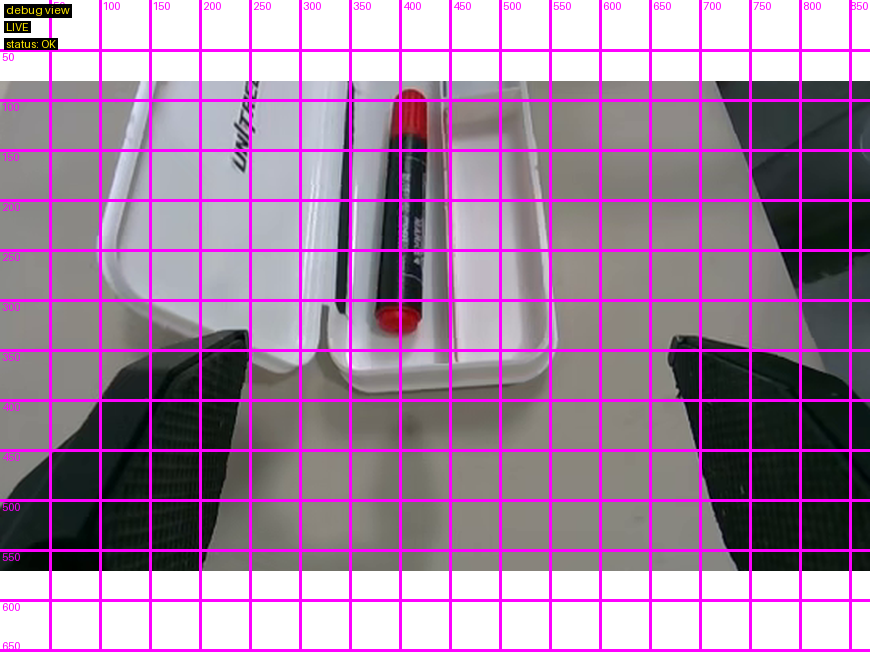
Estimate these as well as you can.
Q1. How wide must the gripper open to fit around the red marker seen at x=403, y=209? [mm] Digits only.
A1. 17

